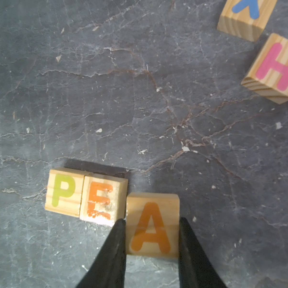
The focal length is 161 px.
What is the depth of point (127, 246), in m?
0.08
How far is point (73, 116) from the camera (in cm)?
14.1
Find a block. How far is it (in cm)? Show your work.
Position in the image: (152, 232)
Opposite edges: (125, 225), (178, 226)
Apparent span = √((178 - 125)² + (226 - 225)²) = 53 px
Physical span ≈ 2.7 cm
Depth = focal length · physical span / apparent span = 161 · 2.7 / 53 = 8.2 cm
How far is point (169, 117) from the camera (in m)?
0.13
